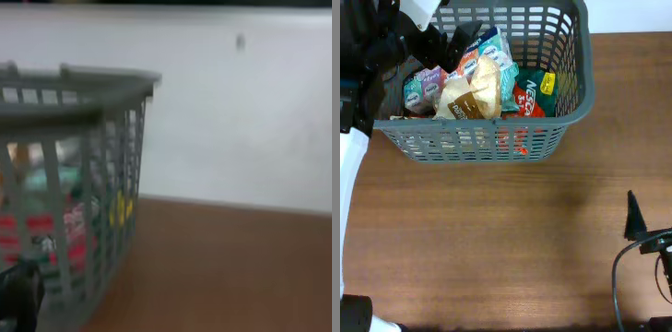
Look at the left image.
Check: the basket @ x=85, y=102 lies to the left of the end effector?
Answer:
Yep
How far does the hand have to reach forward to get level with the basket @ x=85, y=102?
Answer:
About 0.172 m
